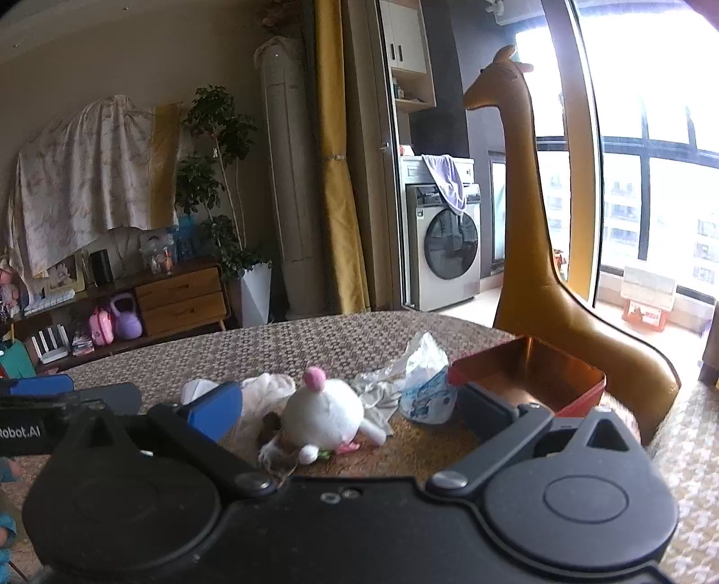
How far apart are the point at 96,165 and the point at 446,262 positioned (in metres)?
2.328

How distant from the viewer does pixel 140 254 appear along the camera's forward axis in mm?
1806

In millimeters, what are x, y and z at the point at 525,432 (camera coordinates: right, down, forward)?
(44, 32, 73)

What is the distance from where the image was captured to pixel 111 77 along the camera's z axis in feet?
4.352

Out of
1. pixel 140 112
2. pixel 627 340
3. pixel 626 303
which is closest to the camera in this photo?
pixel 627 340

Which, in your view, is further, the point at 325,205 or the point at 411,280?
the point at 411,280

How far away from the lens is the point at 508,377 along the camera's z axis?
20.50 inches

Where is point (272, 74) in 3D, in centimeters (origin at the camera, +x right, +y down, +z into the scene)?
(-46.8, -136.0, 157.4)

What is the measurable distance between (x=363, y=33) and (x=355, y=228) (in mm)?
1178

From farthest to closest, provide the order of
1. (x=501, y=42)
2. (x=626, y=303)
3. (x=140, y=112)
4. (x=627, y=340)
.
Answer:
1. (x=501, y=42)
2. (x=626, y=303)
3. (x=140, y=112)
4. (x=627, y=340)

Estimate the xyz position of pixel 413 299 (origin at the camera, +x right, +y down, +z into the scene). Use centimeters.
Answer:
(38.4, -4.6, 210.1)

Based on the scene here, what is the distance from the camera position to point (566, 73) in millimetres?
708

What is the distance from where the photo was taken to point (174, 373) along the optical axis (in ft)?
2.085

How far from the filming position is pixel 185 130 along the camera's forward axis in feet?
5.396

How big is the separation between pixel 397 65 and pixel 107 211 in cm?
219.3

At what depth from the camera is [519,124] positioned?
75.5 centimetres

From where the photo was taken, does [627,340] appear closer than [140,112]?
Yes

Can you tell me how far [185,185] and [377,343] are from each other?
1.591 m

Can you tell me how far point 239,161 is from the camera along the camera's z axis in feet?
5.982

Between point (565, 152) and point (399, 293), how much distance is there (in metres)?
1.868

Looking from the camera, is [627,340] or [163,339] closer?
[627,340]

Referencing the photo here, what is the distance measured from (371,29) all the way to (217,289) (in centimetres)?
175.4

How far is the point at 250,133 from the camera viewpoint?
1803 millimetres
